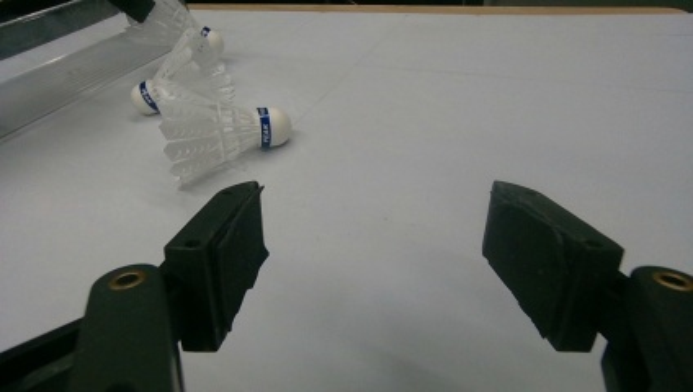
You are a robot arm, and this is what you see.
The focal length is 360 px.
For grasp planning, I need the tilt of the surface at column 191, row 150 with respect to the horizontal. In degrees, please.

88°

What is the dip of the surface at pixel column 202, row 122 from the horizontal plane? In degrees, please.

63°

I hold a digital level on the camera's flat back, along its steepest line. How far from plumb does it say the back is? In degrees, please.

42°

